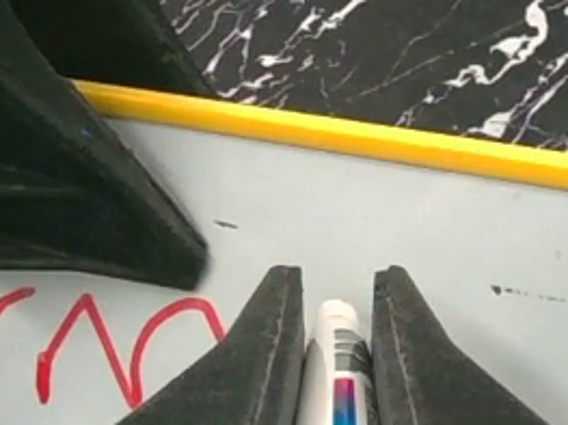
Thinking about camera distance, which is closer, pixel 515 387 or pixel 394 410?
pixel 394 410

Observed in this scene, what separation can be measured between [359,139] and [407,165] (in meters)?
0.011

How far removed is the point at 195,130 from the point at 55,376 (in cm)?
8.8

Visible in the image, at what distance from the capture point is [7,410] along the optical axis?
26.7 centimetres

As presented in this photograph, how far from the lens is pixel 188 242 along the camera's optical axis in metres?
0.210

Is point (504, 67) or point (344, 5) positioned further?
point (344, 5)

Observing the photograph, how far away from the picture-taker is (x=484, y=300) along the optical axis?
0.191m

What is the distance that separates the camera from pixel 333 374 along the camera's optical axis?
0.118m

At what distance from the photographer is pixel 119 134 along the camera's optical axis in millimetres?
216

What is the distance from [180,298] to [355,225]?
0.170 feet

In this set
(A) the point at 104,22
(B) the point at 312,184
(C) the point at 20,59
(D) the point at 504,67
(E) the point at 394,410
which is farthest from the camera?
(D) the point at 504,67

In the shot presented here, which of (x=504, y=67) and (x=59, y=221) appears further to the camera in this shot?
(x=504, y=67)

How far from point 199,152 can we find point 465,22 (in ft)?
1.300

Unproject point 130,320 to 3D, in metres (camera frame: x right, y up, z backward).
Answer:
(-0.037, -0.026, -0.236)

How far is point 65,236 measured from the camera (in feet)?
0.685

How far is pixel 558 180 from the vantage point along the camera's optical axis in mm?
176

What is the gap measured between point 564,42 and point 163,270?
15.32 inches

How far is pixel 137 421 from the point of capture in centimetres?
8.8

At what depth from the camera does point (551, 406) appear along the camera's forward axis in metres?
0.192

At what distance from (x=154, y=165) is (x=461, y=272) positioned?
0.073 metres

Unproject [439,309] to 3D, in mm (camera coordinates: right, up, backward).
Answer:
(33, -20, -197)

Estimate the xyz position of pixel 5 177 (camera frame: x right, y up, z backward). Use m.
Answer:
(-0.056, 0.007, -0.194)

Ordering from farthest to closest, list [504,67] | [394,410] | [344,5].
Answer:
[344,5] > [504,67] > [394,410]
